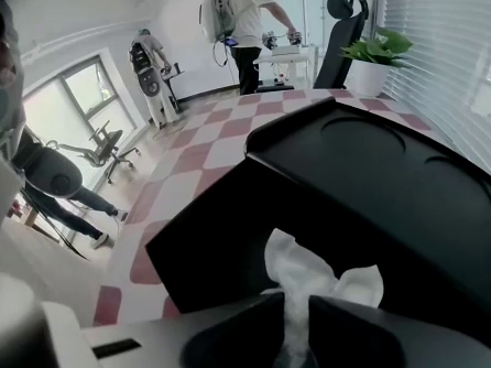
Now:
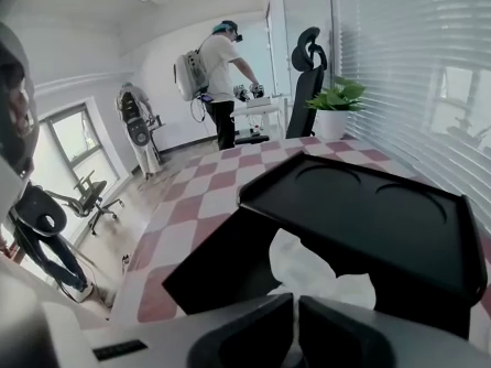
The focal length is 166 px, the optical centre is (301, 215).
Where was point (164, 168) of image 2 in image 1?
[182, 116]
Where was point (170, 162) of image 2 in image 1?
[188, 111]
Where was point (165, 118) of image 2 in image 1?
[184, 66]
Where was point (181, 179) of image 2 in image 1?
[191, 125]
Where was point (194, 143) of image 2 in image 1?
[215, 92]
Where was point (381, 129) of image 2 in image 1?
[424, 94]
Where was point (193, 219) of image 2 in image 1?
[198, 169]
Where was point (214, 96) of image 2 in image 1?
[239, 40]
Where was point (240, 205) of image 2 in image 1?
[247, 155]
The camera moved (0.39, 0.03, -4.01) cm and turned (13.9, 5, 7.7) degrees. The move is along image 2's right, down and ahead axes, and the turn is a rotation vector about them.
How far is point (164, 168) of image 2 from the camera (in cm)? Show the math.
In image 1: (182, 116)
Lens distortion: too large to triangulate
Depth ≈ 249.2 cm
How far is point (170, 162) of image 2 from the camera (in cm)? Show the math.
In image 1: (188, 111)
Lens distortion: too large to triangulate
Depth ≈ 265.9 cm
